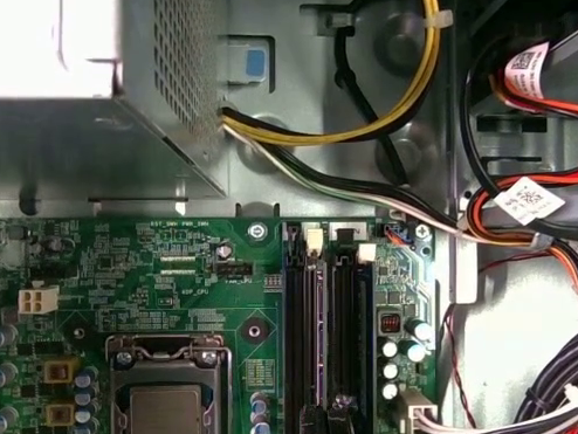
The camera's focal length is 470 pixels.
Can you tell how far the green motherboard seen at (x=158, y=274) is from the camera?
201 mm
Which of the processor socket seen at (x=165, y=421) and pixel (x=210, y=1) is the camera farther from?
the processor socket seen at (x=165, y=421)
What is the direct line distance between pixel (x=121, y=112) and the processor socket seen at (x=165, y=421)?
162 mm
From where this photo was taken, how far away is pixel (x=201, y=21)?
139 mm
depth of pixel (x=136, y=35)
70 mm
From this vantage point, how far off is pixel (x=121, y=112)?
69 mm
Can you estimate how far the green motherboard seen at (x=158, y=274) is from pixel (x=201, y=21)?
107 mm
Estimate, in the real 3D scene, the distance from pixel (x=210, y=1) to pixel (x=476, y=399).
206 mm
